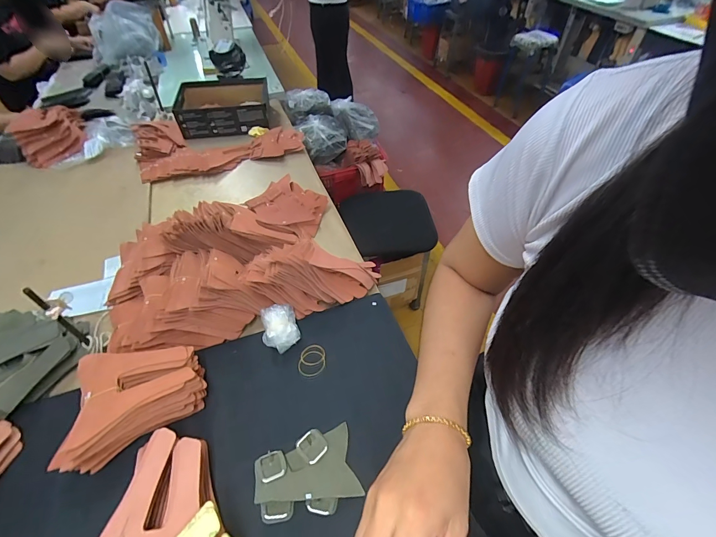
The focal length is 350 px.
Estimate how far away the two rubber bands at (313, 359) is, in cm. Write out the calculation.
Endpoints: (312, 344), (312, 377)
True size ≈ 6.5 cm
Apparent size = 377 - 344 = 33 px
Depth = focal length · true size / apparent size = 350 · 6.5 / 33 = 68.9 cm
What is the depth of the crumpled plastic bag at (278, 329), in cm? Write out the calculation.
Endpoints: (280, 304), (280, 354)
True size ≈ 9.8 cm
Apparent size = 354 - 304 = 50 px
Depth = focal length · true size / apparent size = 350 · 9.8 / 50 = 68.6 cm
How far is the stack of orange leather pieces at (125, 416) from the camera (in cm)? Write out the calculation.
Endpoints: (47, 469), (203, 375)
True size ≈ 30.8 cm
Apparent size = √((203 - 47)² + (469 - 375)²) = 182 px
Depth = focal length · true size / apparent size = 350 · 30.8 / 182 = 59.2 cm
